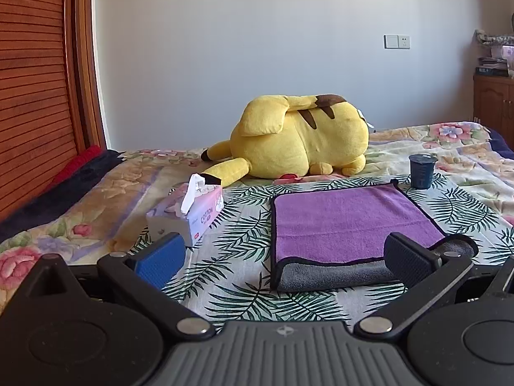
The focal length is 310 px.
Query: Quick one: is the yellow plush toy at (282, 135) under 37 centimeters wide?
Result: Yes.
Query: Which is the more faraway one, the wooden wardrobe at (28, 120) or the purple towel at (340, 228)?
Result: wooden wardrobe
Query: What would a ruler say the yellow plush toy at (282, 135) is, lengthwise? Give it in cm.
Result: 45.1
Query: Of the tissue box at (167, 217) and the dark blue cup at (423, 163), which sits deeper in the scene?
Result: dark blue cup
